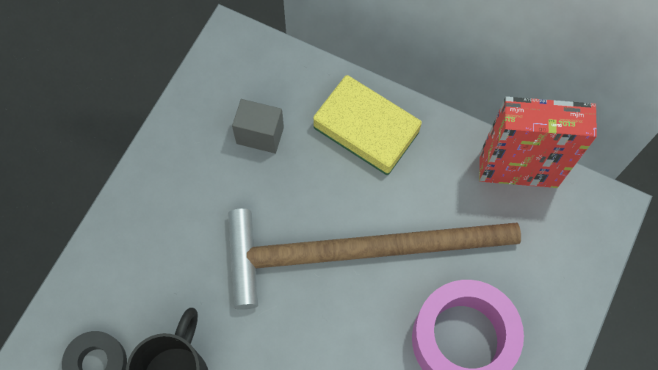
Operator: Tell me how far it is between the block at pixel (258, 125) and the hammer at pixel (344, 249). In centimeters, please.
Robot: Approx. 17.1 cm.
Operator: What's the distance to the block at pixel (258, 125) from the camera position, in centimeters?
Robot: Approx. 96.1 cm.
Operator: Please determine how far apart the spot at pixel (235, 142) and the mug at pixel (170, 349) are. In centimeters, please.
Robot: Approx. 25.5 cm.
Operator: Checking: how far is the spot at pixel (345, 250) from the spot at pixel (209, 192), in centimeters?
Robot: Approx. 17.8 cm.
